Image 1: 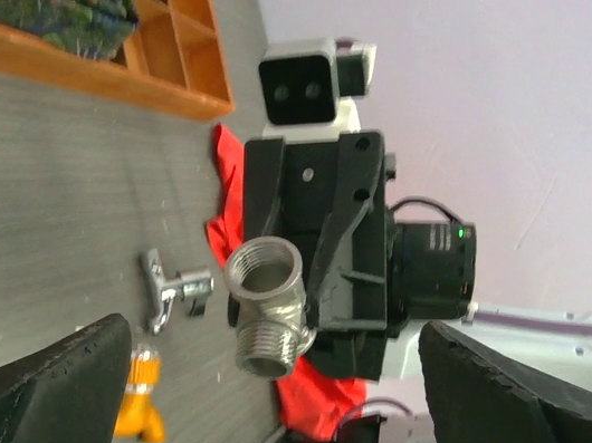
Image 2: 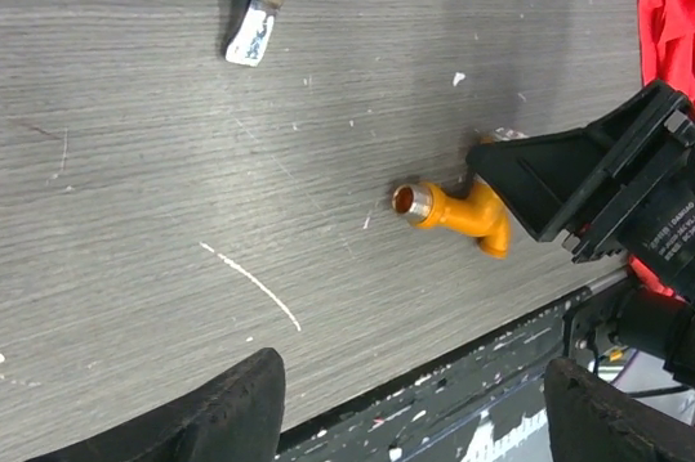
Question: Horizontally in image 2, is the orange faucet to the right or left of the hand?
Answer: right

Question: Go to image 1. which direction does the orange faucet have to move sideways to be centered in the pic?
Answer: right

